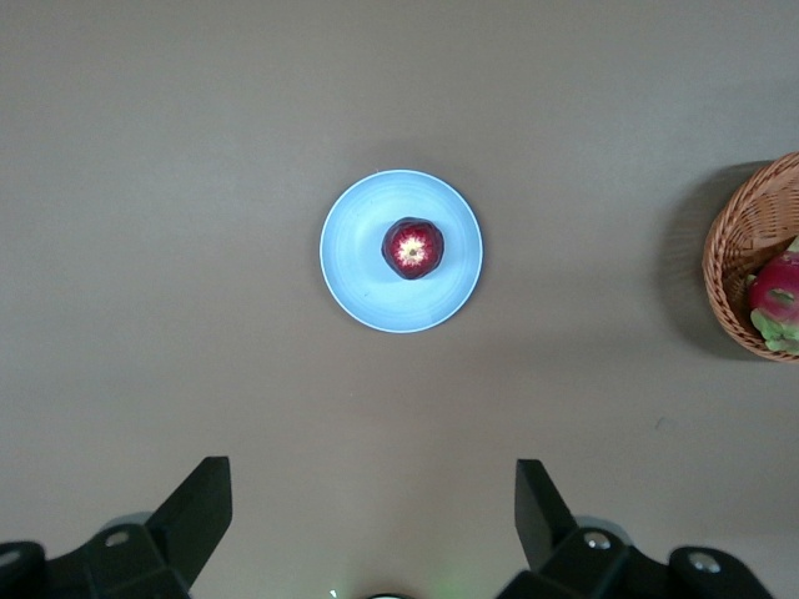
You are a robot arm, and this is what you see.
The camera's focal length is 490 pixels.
[request] From the wrist camera view, how far is the apple from the fingertips?
a: 18.8 cm
b: 168.5 cm
c: 81.1 cm
d: 39.0 cm
[reply] d
